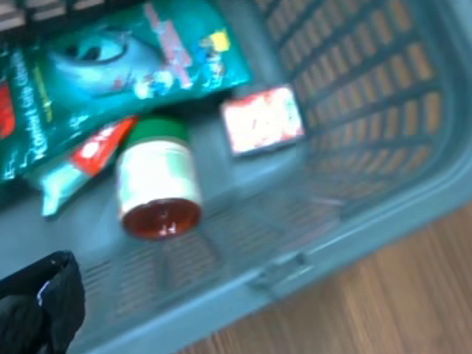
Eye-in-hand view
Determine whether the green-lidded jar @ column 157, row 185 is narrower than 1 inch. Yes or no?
No
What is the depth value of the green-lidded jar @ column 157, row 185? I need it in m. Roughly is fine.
It's roughly 0.34 meters from the lens.
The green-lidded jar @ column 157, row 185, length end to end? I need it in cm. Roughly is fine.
About 10 centimeters.
